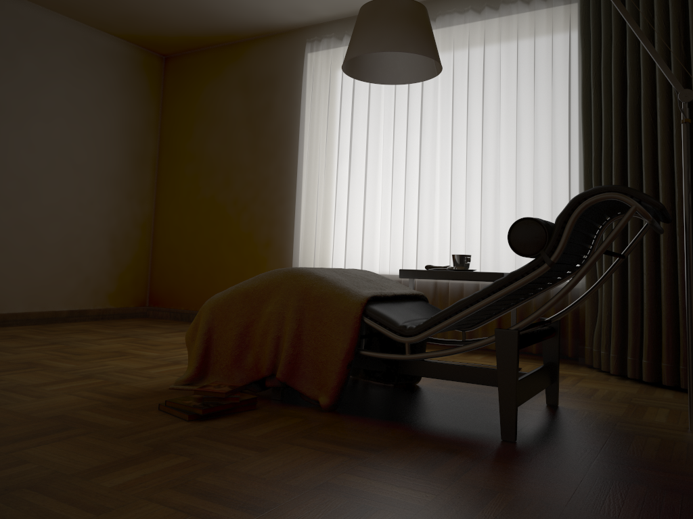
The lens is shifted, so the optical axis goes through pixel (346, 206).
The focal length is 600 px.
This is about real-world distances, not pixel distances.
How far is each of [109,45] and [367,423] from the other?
4.41 m

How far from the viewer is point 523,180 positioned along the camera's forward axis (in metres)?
3.77

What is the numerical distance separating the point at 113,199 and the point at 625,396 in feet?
14.0

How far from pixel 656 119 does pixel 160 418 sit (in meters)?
2.66

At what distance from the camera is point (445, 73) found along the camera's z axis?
4.10m

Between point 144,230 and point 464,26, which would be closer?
point 464,26

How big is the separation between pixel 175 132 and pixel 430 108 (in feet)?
8.50

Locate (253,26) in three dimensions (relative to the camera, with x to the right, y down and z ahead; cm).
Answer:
(-77, -148, 493)

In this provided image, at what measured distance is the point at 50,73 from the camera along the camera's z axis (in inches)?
187

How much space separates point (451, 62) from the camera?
4.10m

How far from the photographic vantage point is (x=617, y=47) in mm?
3237

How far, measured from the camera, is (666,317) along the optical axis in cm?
282

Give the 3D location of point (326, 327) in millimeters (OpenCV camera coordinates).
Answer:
(-74, 452, 2217)

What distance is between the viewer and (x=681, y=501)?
1.40m

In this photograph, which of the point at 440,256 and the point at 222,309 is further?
the point at 440,256

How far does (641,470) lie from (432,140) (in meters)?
2.76

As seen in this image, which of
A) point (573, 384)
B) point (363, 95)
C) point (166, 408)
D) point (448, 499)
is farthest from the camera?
point (363, 95)

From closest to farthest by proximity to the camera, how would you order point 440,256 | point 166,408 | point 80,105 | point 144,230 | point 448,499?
point 448,499 < point 166,408 < point 440,256 < point 80,105 < point 144,230

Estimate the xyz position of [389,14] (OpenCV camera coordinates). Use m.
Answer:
(0.18, -0.81, 2.53)

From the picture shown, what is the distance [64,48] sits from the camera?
4.85 metres

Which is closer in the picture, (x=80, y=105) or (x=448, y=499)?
(x=448, y=499)

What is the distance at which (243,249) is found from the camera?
4.99 metres

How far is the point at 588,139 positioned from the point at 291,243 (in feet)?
7.68
